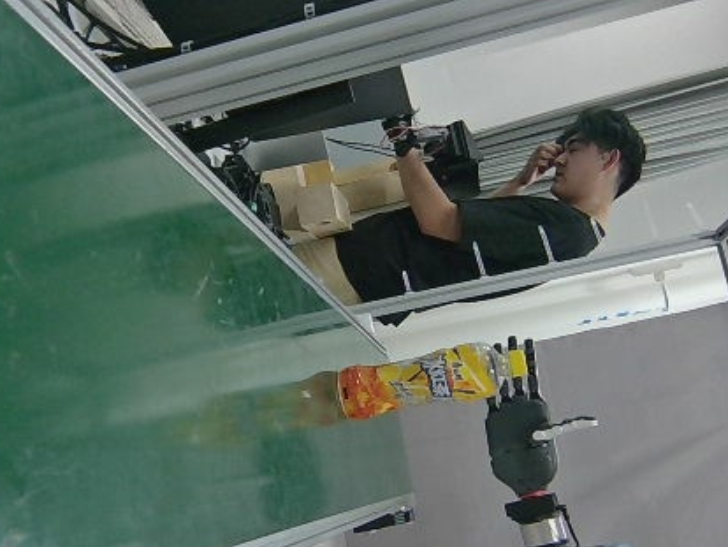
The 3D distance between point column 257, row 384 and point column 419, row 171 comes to 143.1 cm.
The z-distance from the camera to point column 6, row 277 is 29.2 cm.
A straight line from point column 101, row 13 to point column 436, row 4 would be 62.4 cm long.
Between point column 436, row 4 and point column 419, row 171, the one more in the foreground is point column 436, row 4.
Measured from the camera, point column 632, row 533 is 162.8 cm away.
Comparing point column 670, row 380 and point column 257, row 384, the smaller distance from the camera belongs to point column 257, row 384.
